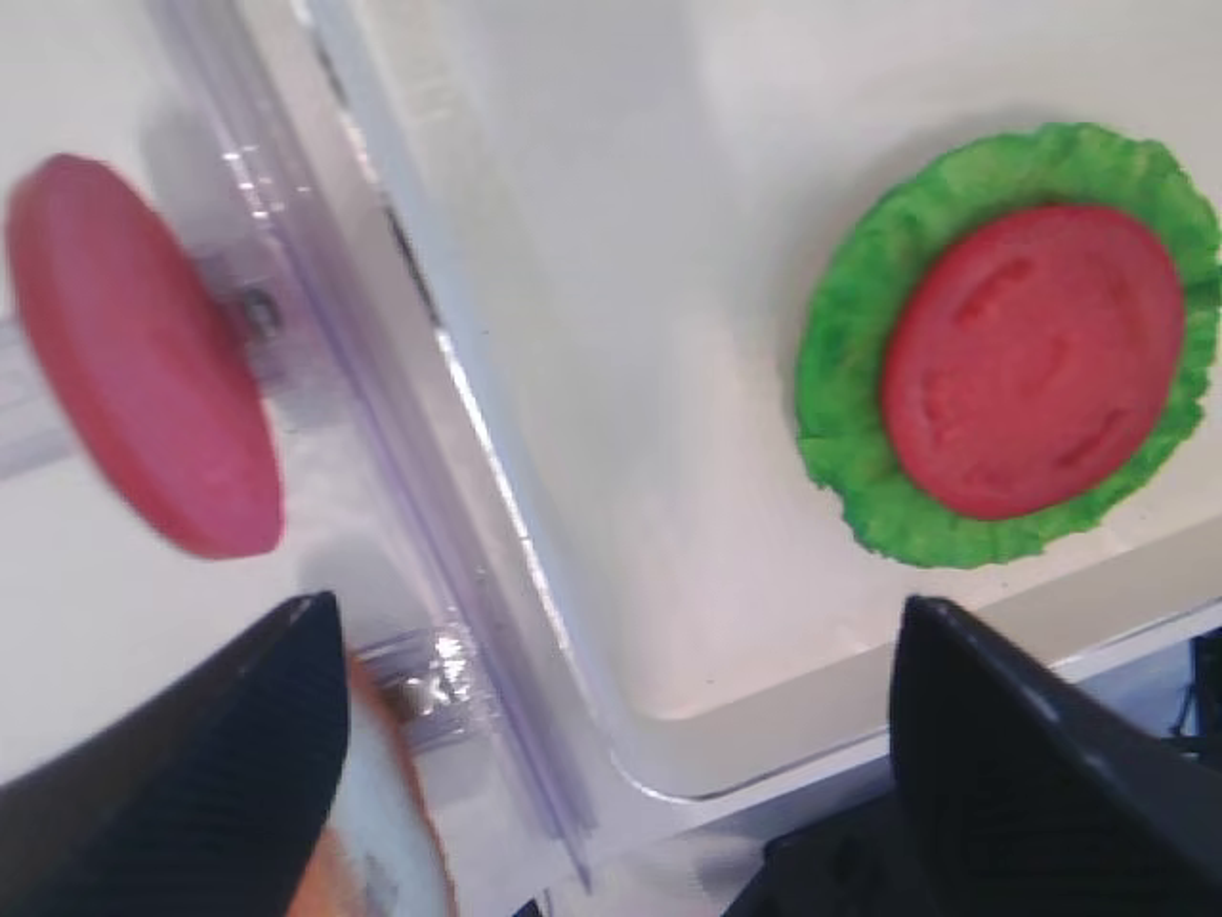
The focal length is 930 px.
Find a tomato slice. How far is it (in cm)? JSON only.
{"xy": [1033, 354], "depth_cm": 23.7}
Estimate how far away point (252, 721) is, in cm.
9.2
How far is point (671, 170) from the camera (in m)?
0.234
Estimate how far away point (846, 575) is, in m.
0.287
